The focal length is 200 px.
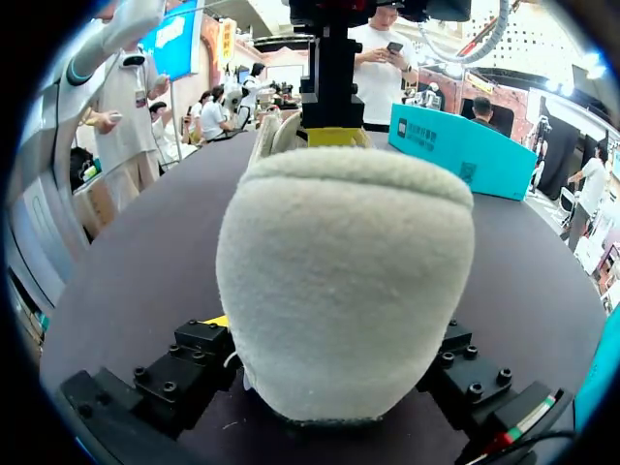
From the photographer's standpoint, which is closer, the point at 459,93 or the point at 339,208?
the point at 339,208

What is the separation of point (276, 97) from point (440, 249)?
2982mm

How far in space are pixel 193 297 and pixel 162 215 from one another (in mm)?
189

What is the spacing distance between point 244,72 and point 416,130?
5221mm

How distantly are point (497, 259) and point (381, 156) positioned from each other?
0.247 m

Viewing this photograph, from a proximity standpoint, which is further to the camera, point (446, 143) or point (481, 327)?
point (446, 143)

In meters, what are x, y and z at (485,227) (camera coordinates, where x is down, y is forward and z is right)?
(-0.017, 0.233, 0.240)

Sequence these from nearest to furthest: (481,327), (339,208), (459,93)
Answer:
(339,208) → (481,327) → (459,93)

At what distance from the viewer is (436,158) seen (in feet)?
1.137

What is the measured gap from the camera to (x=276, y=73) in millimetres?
4325

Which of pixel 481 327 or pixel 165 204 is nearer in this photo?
pixel 481 327

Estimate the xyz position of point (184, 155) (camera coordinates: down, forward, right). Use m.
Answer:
(-0.658, 1.243, -1.108)

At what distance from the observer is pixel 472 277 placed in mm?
162

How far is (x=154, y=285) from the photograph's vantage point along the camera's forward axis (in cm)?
14.2

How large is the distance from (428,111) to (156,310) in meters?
0.548

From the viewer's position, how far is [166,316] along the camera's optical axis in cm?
12.0

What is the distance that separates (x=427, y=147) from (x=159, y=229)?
1.681 ft

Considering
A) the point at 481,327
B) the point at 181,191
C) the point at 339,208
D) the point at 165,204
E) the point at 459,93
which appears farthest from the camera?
the point at 459,93

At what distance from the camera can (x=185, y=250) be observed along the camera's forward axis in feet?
0.599

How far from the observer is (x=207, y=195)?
0.281 metres

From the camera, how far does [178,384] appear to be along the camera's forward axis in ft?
0.128

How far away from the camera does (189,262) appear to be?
17.0 centimetres

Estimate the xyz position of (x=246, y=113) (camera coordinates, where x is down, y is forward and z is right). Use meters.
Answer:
(-1.902, 2.531, -1.185)
